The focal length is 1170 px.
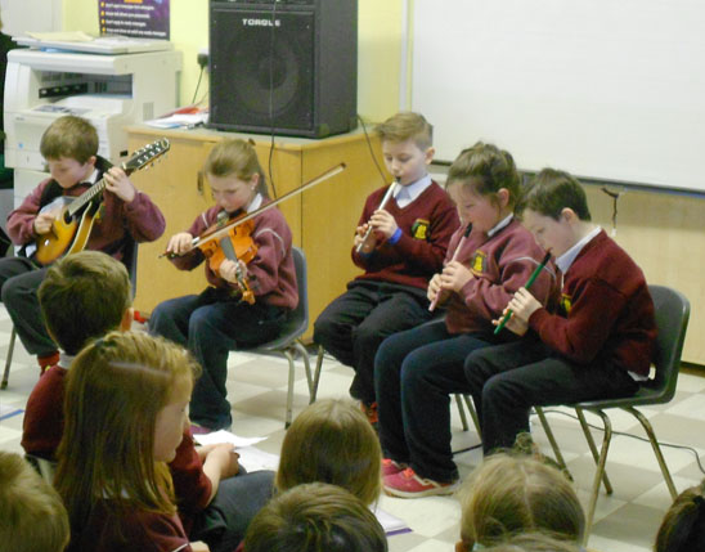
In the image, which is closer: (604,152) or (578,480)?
(578,480)

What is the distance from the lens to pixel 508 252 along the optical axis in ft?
10.3

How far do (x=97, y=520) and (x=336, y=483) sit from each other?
1.21 ft

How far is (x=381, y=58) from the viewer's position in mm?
4623

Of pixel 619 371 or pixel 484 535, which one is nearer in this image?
pixel 484 535

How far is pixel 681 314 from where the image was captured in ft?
9.40

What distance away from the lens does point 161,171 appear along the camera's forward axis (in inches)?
178

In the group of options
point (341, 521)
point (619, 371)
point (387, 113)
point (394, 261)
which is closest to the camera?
point (341, 521)

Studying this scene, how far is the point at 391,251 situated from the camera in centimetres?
359

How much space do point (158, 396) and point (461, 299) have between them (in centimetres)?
156

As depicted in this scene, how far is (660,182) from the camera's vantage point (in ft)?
13.3

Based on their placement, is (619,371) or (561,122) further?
(561,122)

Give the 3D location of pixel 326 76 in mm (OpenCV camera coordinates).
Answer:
(-96, -725, 4247)

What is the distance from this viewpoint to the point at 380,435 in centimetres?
332

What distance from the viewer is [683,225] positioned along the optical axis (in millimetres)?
4140

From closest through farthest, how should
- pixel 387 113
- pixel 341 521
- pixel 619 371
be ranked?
pixel 341 521, pixel 619 371, pixel 387 113

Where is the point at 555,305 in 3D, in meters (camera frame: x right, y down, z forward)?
(0.53, 0.08, 3.08)

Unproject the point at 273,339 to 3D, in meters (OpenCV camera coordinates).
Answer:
(-0.24, 0.19, 3.59)

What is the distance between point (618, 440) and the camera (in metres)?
3.58

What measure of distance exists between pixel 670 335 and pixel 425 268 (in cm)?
89

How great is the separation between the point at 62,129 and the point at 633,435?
208 centimetres

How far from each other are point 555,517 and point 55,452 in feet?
2.98

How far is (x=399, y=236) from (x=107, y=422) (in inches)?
72.8
